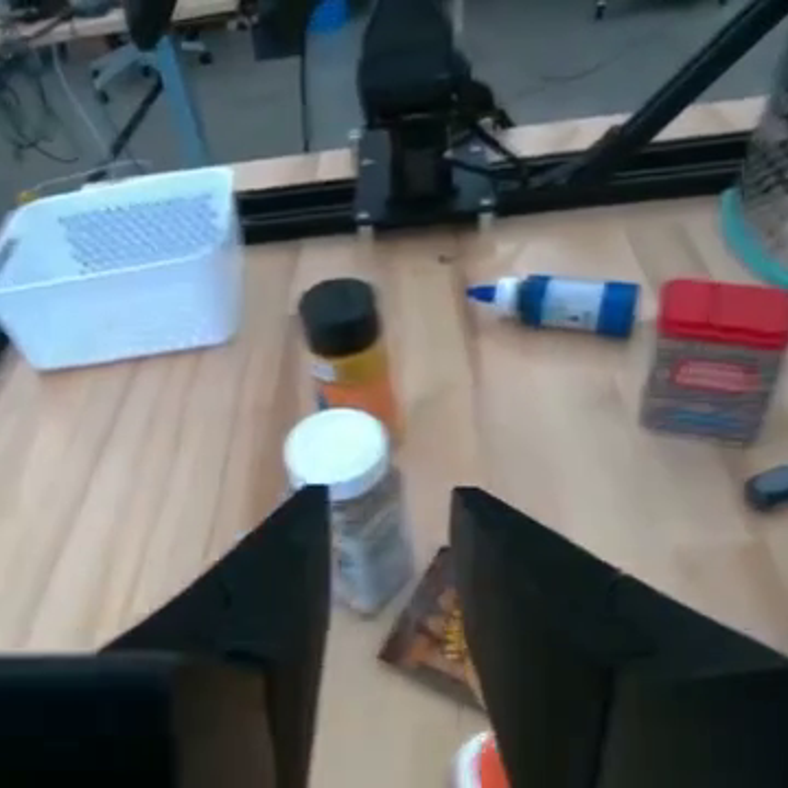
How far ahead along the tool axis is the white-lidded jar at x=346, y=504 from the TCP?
175 mm
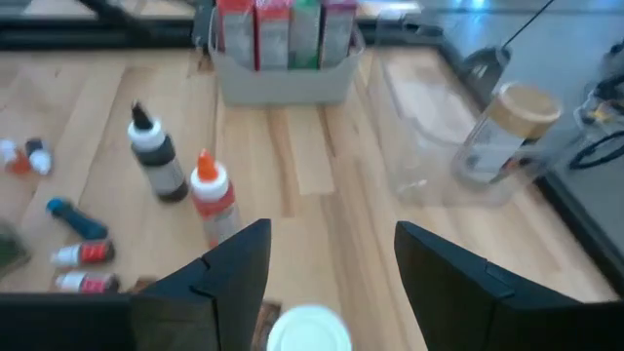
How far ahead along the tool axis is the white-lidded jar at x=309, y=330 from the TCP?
34 mm
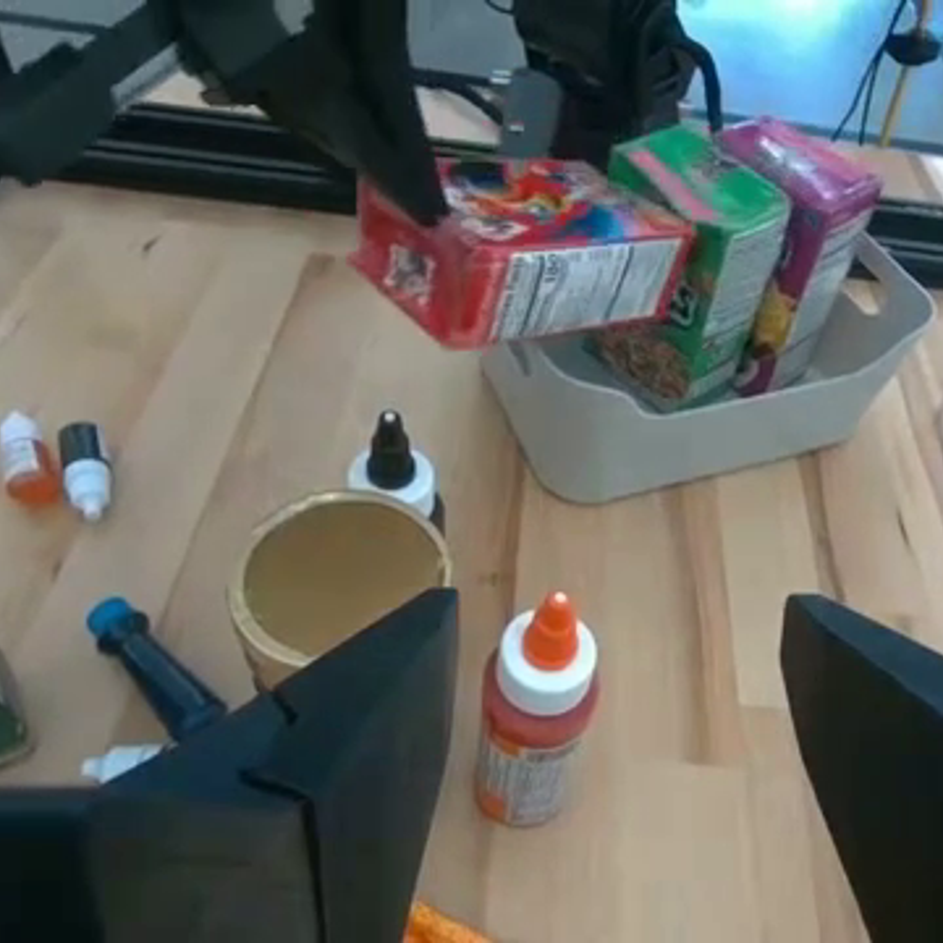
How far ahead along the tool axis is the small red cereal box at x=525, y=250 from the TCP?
201 mm
